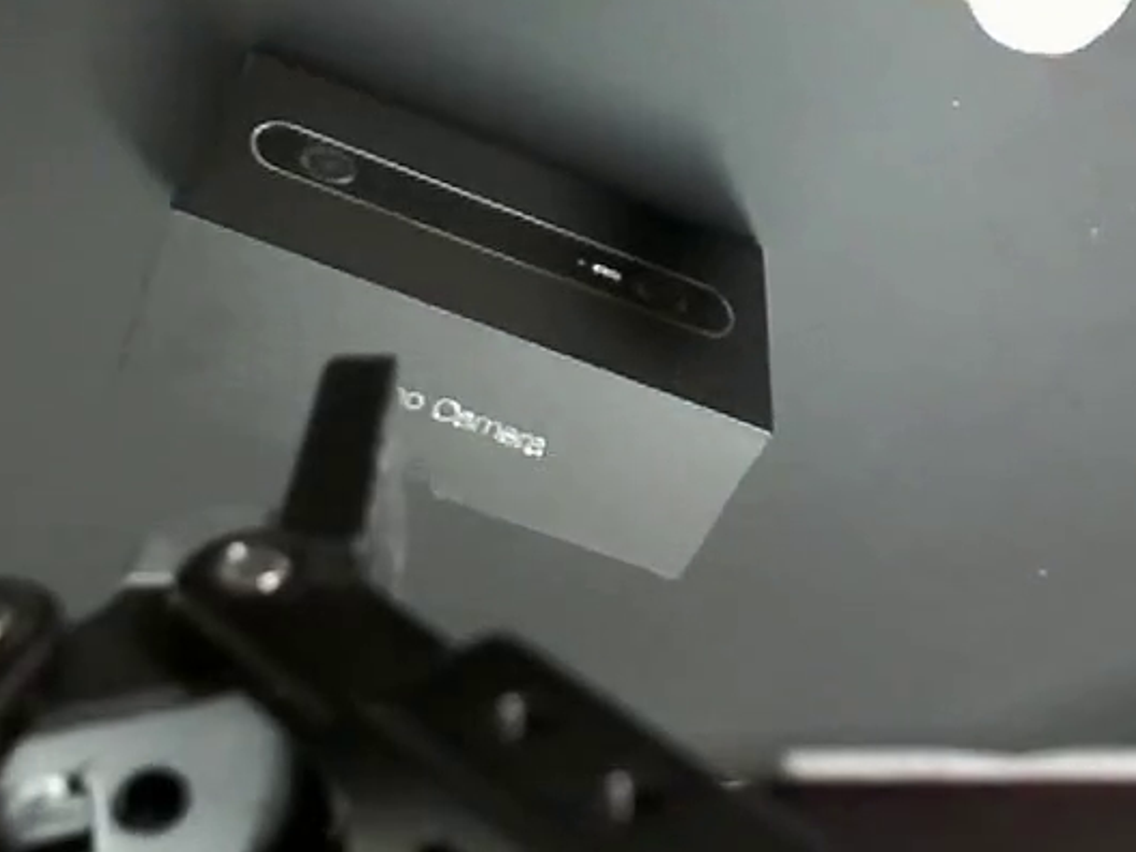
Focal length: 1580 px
**Question:** Quick check: width of the black box at x=373, y=235?
**Answer:** 0.121 m

**Question:** So how long's the black box at x=373, y=235?
**Answer:** 0.196 m

**Question:** What's the camera's distance to the black box at x=373, y=235?
**Answer:** 0.501 m

